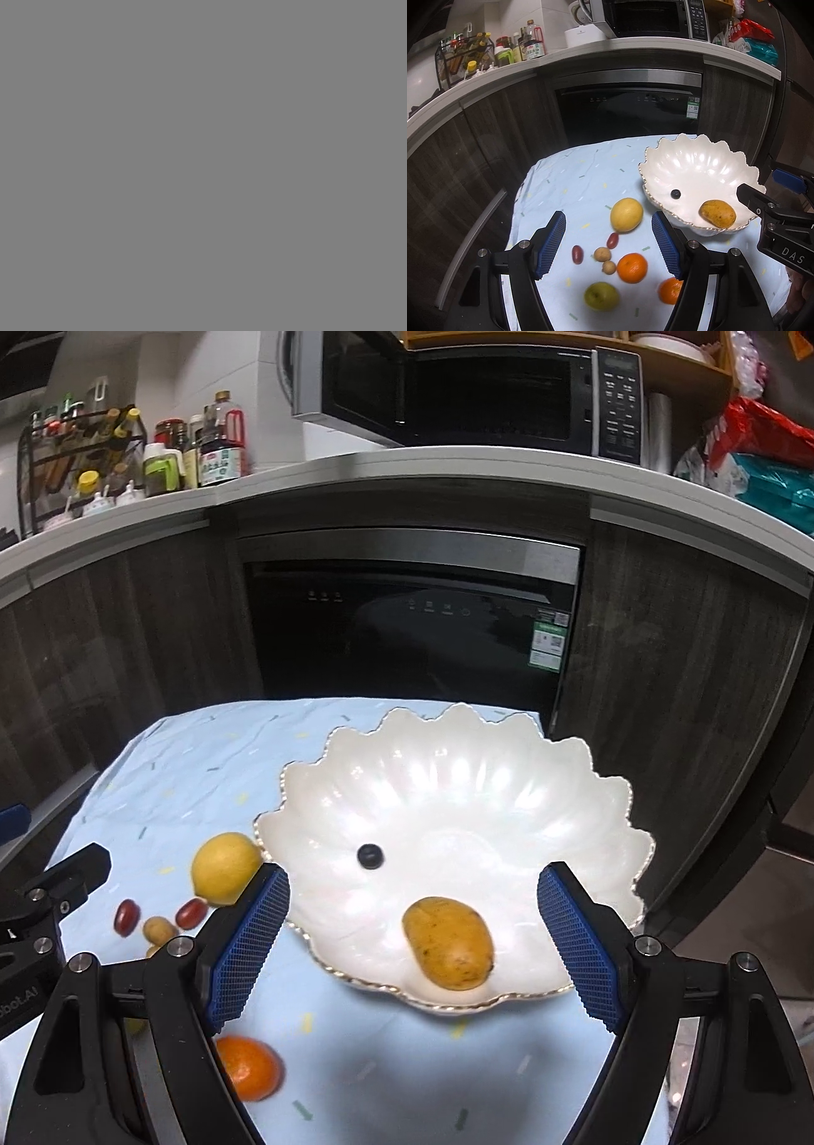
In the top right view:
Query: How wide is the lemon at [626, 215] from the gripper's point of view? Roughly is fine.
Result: 6cm
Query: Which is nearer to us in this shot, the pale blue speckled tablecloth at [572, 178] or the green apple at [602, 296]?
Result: The green apple
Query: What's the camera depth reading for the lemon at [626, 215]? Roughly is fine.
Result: 24cm
